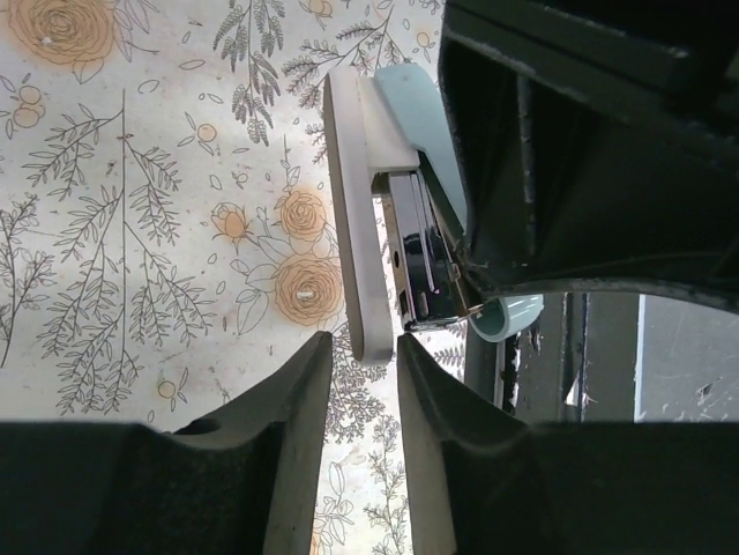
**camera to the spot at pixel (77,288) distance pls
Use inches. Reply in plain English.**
The range from the camera to the spot at pixel (77,288) is 8.3in.

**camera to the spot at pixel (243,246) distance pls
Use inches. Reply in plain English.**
The range from the camera to the spot at pixel (243,246) is 9.4in.

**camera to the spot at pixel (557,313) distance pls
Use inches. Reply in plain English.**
The range from the camera to the spot at pixel (557,313) is 12.8in.

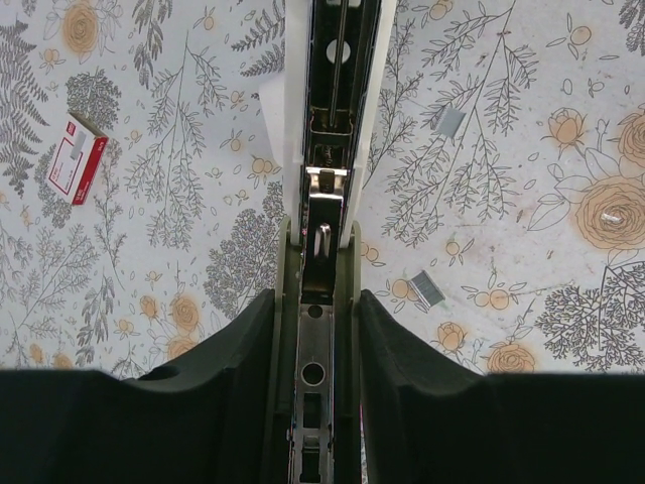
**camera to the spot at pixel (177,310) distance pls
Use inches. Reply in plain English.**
The range from the camera to the spot at pixel (177,310) is 13.0in.

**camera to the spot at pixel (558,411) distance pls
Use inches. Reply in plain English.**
The range from the camera to the spot at pixel (558,411) is 1.3in.

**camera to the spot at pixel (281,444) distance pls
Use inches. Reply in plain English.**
The range from the camera to the spot at pixel (281,444) is 4.1in.

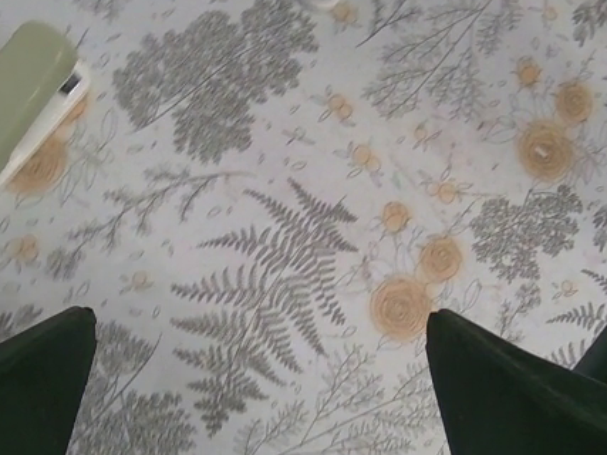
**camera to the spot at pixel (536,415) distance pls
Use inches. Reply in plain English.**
The range from the camera to the spot at pixel (536,415) is 3.5in.

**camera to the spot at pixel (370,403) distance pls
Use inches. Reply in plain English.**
The range from the camera to the spot at pixel (370,403) is 13.2in.

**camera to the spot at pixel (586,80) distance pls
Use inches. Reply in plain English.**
The range from the camera to the spot at pixel (586,80) is 15.6in.

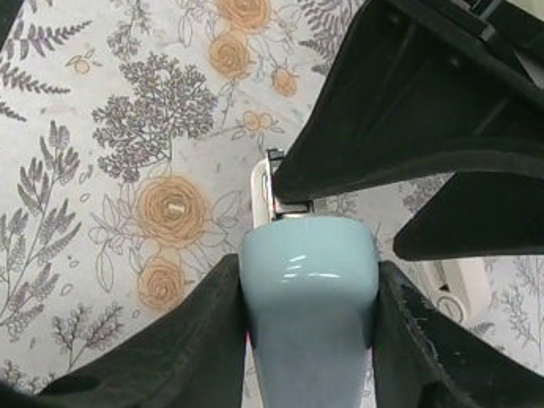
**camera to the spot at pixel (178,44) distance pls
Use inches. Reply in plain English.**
The range from the camera to the spot at pixel (178,44) is 14.5in.

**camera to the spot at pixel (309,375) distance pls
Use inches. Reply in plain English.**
The range from the camera to the spot at pixel (309,375) is 5.5in.

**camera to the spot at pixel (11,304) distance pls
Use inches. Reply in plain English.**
The range from the camera to the spot at pixel (11,304) is 11.7in.

